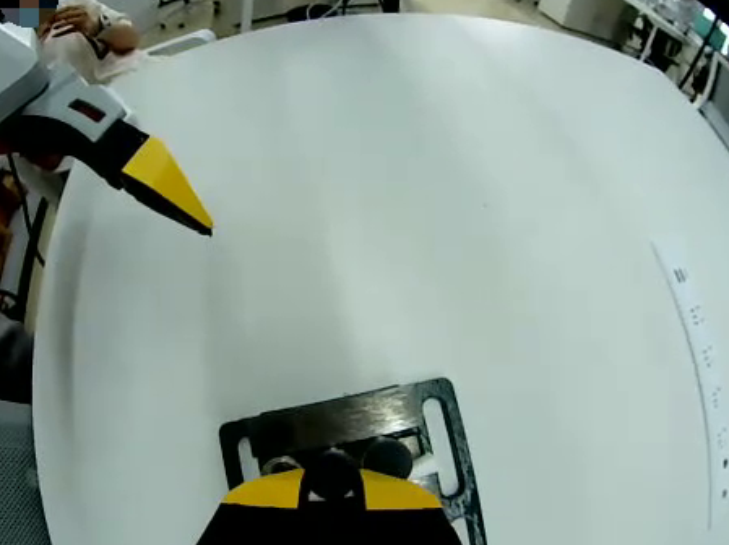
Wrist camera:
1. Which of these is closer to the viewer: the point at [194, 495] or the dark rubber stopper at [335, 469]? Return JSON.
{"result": "dark rubber stopper at [335, 469]"}
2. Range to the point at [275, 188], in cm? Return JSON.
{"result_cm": 25.7}
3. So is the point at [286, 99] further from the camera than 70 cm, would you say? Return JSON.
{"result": false}
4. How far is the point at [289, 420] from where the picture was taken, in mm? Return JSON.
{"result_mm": 142}
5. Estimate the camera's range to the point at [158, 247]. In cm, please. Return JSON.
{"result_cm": 23.3}
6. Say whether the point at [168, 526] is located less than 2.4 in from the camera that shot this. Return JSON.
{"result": false}
